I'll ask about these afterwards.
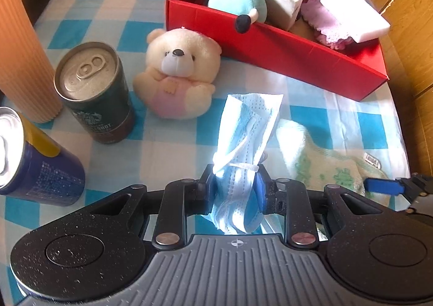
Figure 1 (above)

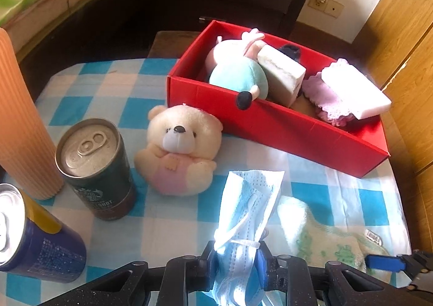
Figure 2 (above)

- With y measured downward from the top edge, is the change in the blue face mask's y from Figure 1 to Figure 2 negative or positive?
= positive
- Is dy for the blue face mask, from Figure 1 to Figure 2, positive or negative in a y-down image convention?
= positive
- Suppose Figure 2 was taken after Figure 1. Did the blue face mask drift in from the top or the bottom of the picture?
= the top
